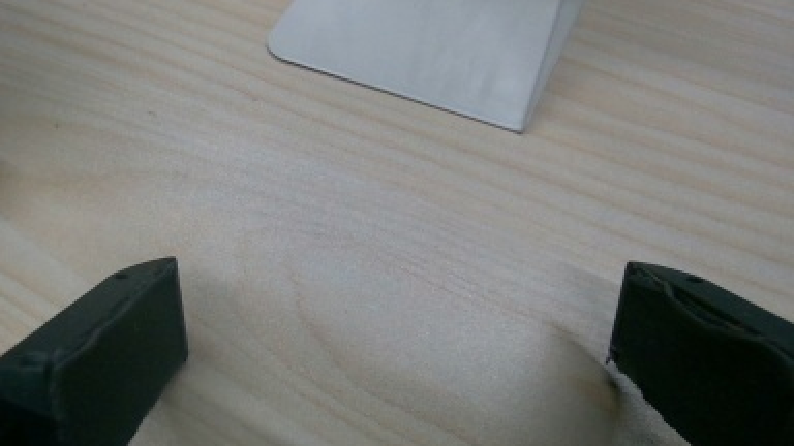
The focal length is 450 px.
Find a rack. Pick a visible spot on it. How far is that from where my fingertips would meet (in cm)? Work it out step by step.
Where the fingertips would meet: pixel (390, 271), depth ≈ 11.2 cm
Rack: pixel (429, 46), depth ≈ 14.6 cm
Forward = object depth − fingertip depth = 14.6 − 11.2 = 3.4 cm
Right of the fingertips ≈ 1.5 cm
Down from the fingertips ≈ -7.1 cm
Total distance = √(forward² + right² + down²) = √(3.4² + 1.5² + (-7.1)²) = 8.0 cm
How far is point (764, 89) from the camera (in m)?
0.143
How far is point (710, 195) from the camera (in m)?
0.122
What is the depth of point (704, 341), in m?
0.065
